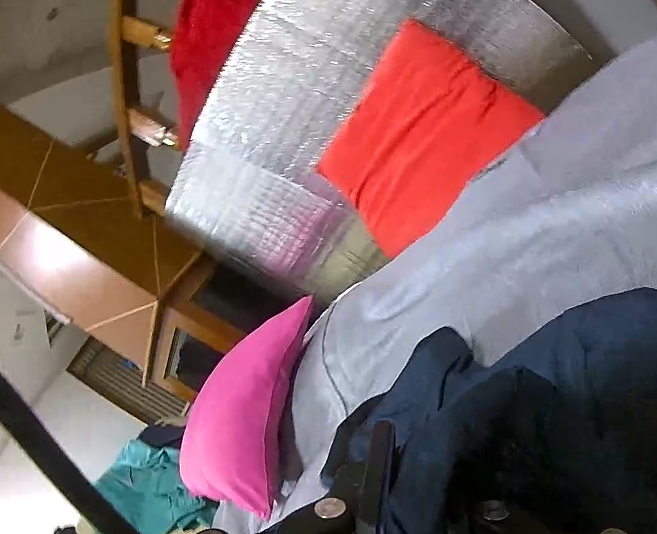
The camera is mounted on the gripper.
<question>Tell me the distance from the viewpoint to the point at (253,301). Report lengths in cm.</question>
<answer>115.2 centimetres</answer>
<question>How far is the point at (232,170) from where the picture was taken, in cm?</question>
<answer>98.7 centimetres</answer>
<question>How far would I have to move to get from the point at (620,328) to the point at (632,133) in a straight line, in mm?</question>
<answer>210 millimetres</answer>
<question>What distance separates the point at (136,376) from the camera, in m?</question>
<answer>4.431 metres</answer>
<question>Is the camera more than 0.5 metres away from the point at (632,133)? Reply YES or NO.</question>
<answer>NO</answer>
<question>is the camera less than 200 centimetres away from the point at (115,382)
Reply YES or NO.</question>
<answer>NO</answer>
